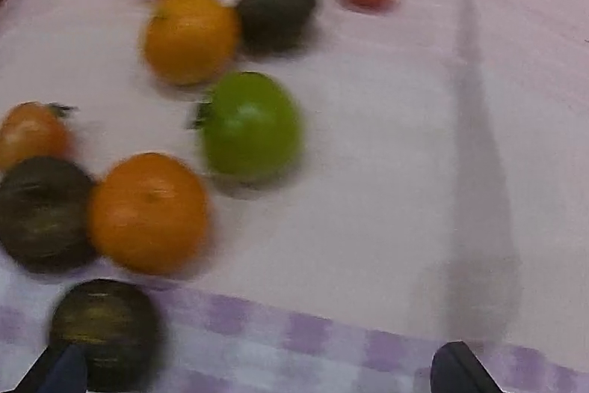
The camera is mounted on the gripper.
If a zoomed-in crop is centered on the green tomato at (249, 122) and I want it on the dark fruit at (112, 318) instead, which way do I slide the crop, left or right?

left

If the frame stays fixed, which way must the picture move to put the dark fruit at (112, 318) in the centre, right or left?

right

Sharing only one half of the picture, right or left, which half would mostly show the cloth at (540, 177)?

right

